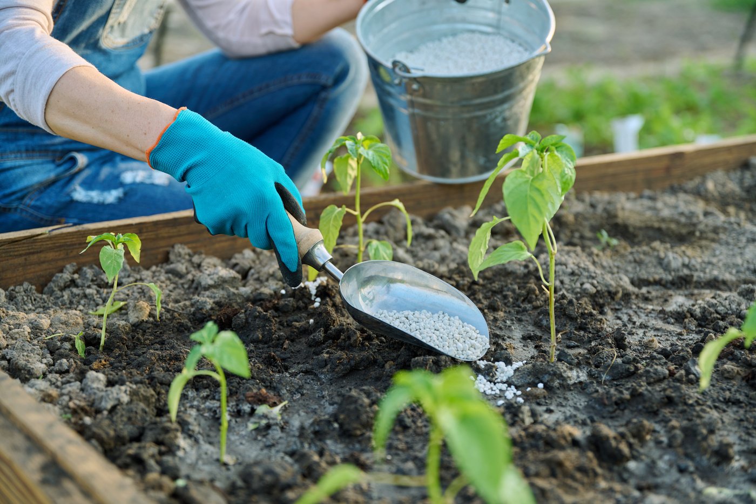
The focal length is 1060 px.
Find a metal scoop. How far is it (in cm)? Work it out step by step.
Pixel: (389, 291)
Opposite edges: (298, 247), (487, 335)
Apparent size = √((487 - 298)² + (335 - 247)²) = 208 px
True size ≈ 20.9 cm
Distance from the camera = focal length · true size / apparent size = 1060 · 20.9 / 208 = 106.5 cm
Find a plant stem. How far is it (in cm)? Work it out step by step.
Pixel: (550, 288)
Opposite edges: (547, 222), (552, 361)
Apparent size = √((552 - 547)² + (361 - 222)²) = 139 px
True size ≈ 12.7 cm
Distance from the camera = focal length · true size / apparent size = 1060 · 12.7 / 139 = 96.8 cm
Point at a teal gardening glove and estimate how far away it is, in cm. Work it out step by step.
Pixel: (232, 186)
Opposite edges: (167, 126), (300, 260)
Apparent size = √((300 - 167)² + (260 - 126)²) = 189 px
True size ≈ 18.4 cm
Distance from the camera = focal length · true size / apparent size = 1060 · 18.4 / 189 = 103.2 cm
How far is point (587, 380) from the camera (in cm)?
96.7
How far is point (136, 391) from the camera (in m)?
0.925
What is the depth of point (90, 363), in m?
0.989
